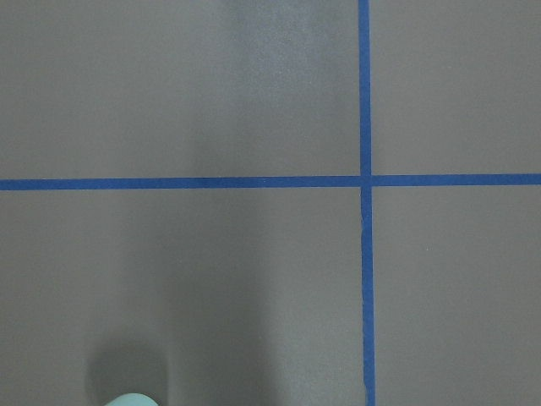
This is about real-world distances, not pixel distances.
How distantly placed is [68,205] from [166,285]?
119 mm

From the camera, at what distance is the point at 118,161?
0.364m

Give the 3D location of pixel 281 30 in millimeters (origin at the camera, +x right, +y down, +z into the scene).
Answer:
(10, -159, 364)

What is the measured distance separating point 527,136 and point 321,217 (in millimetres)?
199

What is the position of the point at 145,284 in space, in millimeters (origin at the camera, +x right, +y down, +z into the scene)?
(-114, 76, 357)

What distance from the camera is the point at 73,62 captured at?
370 millimetres

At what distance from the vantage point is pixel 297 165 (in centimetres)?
35.7

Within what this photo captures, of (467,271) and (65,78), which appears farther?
(65,78)

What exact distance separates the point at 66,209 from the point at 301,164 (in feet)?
0.730

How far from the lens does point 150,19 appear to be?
1.213 feet

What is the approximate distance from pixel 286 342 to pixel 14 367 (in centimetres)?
25.1

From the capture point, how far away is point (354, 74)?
1.178 ft

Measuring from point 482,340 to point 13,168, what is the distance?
0.458 m

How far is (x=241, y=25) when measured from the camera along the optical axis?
14.39 inches

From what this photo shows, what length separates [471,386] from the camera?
34.2 cm

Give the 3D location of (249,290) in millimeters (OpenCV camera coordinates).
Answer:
(-19, 81, 353)

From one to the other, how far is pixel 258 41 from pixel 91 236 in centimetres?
23.9

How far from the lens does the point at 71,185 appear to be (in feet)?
1.195

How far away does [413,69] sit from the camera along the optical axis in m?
0.357

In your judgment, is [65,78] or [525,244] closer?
[525,244]
